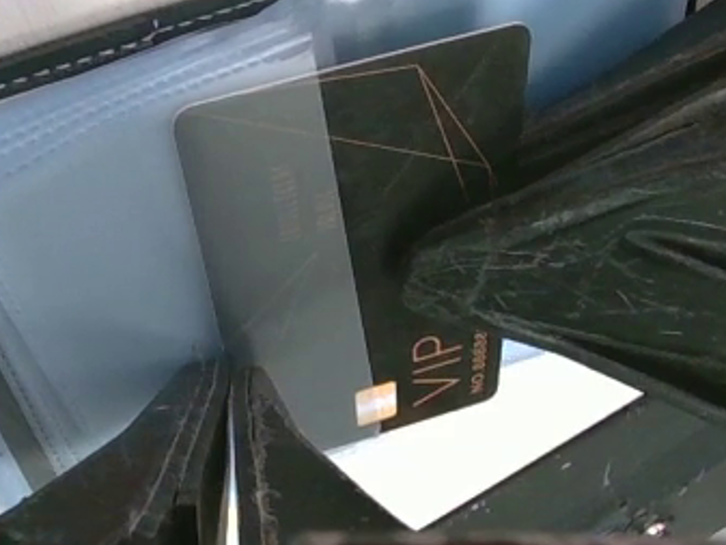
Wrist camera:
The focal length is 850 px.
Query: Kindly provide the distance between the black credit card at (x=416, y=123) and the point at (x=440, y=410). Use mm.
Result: 71 mm
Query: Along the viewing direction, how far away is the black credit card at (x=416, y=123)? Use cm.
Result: 13.6 cm
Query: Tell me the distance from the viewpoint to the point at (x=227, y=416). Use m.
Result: 0.118 m
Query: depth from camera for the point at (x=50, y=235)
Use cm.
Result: 11.6 cm
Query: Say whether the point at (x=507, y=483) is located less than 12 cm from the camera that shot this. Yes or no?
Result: No
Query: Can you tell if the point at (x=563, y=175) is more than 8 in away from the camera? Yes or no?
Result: No
